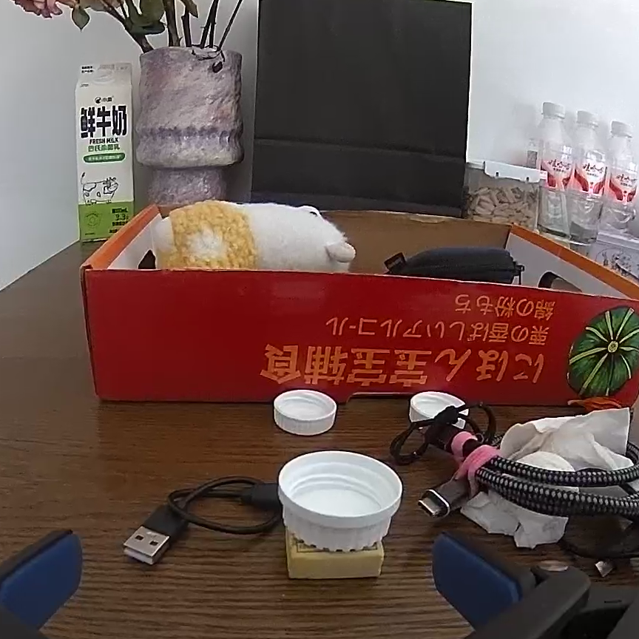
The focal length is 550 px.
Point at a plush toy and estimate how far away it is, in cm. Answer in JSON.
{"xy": [211, 234], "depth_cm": 30.2}
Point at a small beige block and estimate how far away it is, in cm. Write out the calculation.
Position in the image: (305, 561)
Edge pixels: (286, 555), (383, 555)
Apparent size = 383 − 286 = 97 px
Actual size ≈ 3.2 cm
Distance = focal length × actual size / apparent size = 550 × 3.2 / 97 = 18.1 cm
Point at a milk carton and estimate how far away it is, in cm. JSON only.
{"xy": [104, 87], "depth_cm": 58.7}
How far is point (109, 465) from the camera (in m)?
0.236
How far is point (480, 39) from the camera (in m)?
0.604
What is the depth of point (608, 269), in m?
0.318
